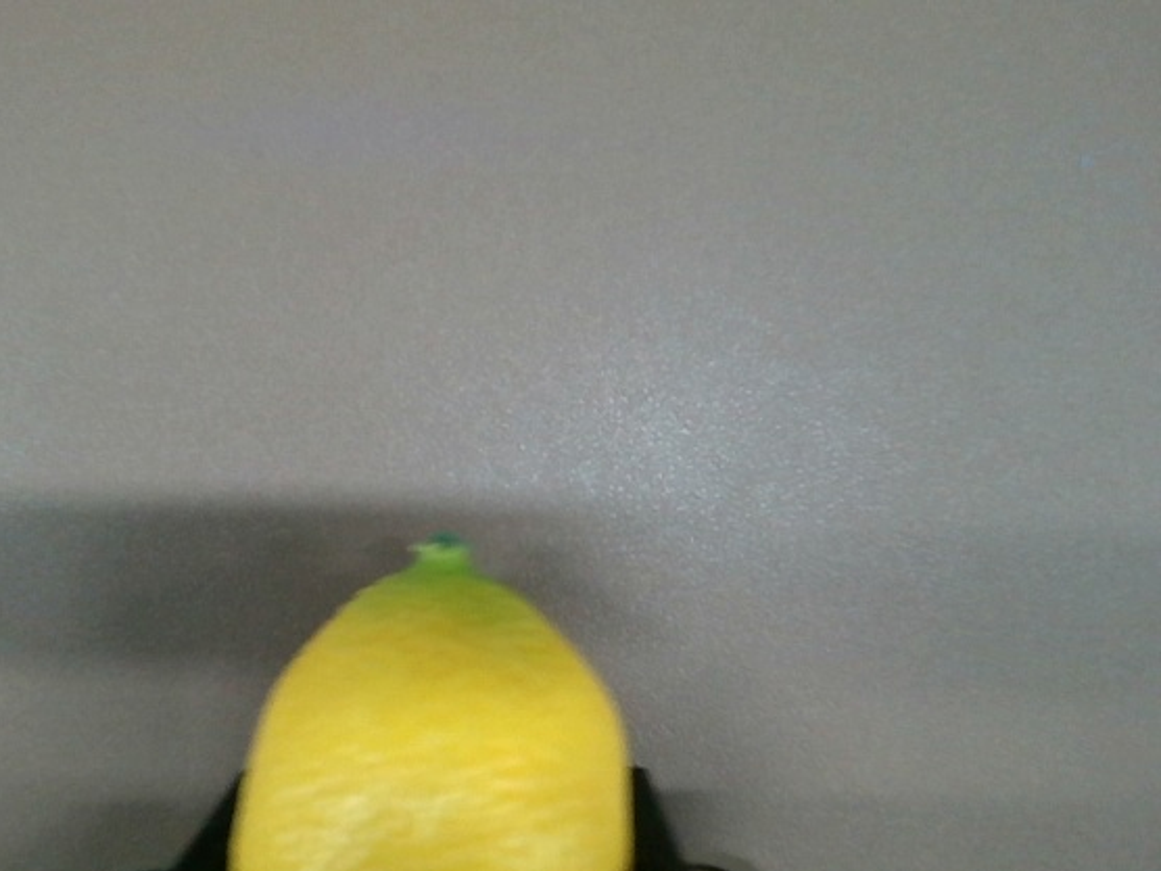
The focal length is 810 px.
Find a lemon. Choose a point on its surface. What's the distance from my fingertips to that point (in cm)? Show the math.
Where the fingertips would meet: at (444, 799), depth ~ 16.4 cm
Lemon: at (431, 844), depth ~ 9.8 cm
Ahead = object depth - fingertip depth = 9.8 - 16.4 = -6.6 cm
Right of the fingertips ~ 0.3 cm
Down from the fingertips ~ -1.8 cm
Distance = sqrt(ahead**2 + right**2 + down**2) = sqrt((-6.6)**2 + 0.3**2 + (-1.8)**2) = 6.8 cm
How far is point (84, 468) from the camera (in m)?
0.154
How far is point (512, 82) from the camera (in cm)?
15.4
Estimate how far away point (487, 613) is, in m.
0.121
